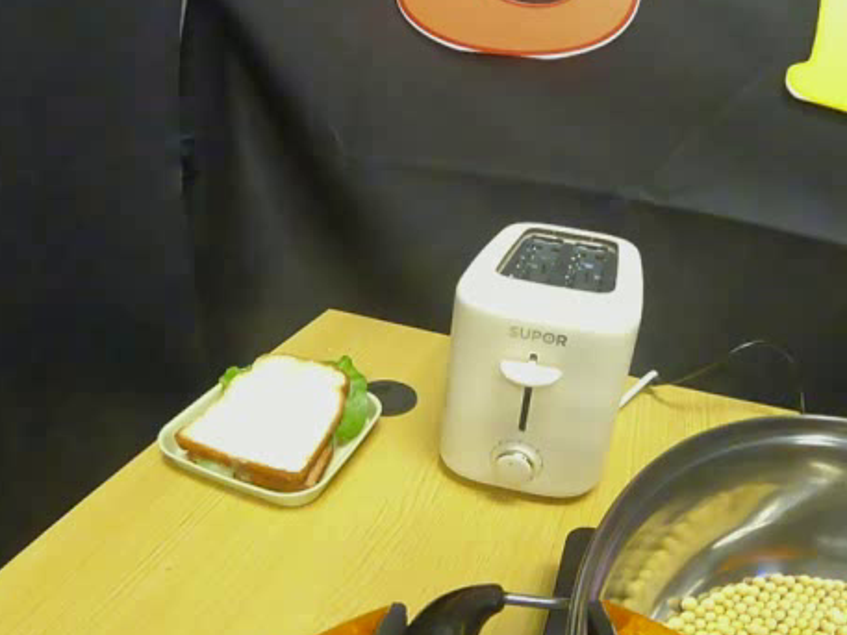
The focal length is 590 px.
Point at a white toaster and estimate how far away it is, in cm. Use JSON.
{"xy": [549, 295], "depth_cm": 36.1}
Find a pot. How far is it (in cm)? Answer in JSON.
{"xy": [829, 498], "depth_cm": 25.0}
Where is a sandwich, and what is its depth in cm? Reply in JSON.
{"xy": [269, 428], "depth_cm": 37.3}
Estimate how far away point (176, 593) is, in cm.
26.7
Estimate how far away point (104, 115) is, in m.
0.467
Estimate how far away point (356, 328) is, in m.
0.631
